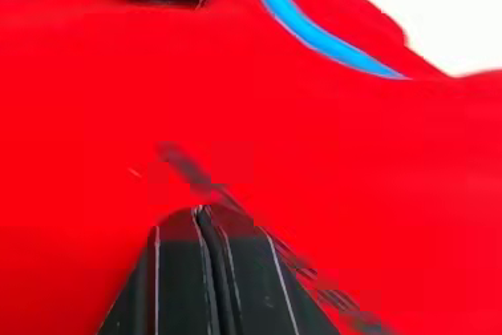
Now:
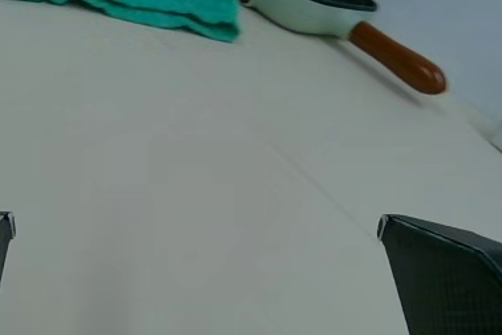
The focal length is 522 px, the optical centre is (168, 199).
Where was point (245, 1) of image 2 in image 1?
out of view
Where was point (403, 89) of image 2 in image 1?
out of view
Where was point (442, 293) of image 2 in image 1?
on the gripper
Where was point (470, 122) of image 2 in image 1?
out of view
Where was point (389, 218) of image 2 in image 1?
on the gripper
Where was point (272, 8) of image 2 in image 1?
out of view
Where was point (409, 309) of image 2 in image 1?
on the gripper
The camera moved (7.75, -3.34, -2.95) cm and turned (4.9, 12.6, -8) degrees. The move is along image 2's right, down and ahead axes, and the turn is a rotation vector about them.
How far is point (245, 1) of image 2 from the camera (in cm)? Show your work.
Same point in image 1: out of view, so can't triangulate
Estimated depth ≈ 61.1 cm
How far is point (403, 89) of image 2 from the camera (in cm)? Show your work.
Same point in image 1: out of view, so can't triangulate
Estimated depth ≈ 59.2 cm
